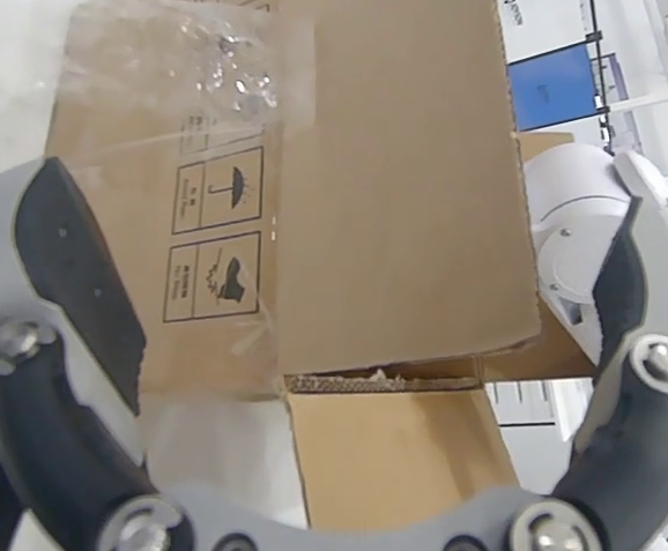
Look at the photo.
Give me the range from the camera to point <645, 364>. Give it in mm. approx. 83 millimeters
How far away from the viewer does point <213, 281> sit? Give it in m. approx. 0.236 meters
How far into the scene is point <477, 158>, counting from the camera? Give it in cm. approx. 13.4 centimeters
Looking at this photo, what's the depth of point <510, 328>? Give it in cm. approx. 12.5 centimeters
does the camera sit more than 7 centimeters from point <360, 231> yes
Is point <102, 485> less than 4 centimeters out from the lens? no
